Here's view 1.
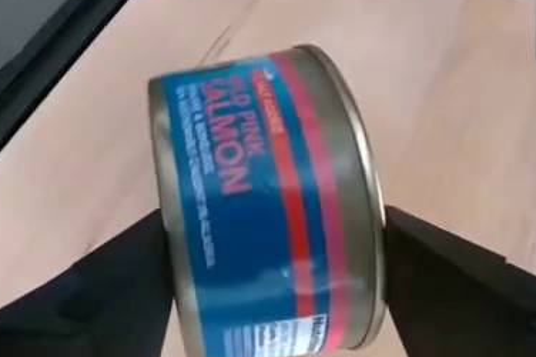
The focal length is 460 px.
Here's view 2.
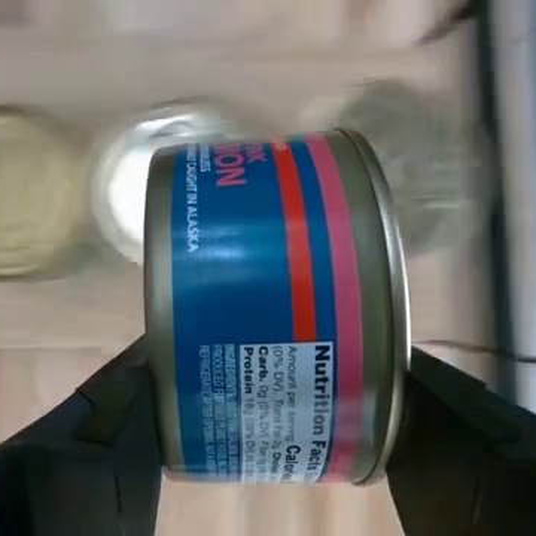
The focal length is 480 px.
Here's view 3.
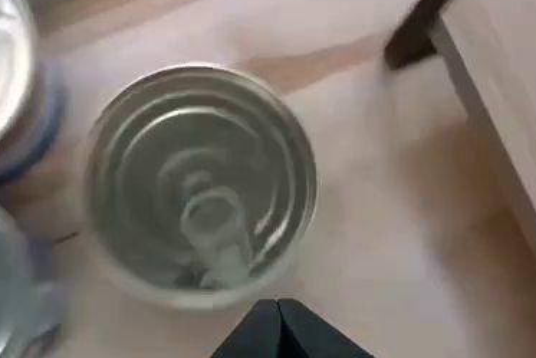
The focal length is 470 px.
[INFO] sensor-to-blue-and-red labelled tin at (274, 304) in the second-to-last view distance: 3.2 inches.
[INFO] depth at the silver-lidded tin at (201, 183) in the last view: 6.3 inches.
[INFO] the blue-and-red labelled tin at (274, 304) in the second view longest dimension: 2.6 inches.
